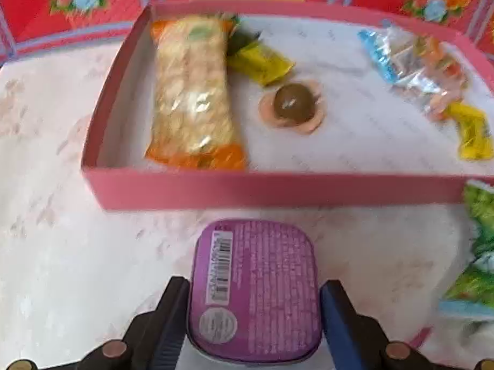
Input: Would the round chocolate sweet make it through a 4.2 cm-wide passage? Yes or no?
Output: yes
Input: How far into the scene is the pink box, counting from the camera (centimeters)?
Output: 13.1 cm
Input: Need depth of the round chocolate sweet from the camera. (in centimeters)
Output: 17.8 cm
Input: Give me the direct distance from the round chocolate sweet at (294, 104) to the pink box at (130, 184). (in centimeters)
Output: 10.0 cm
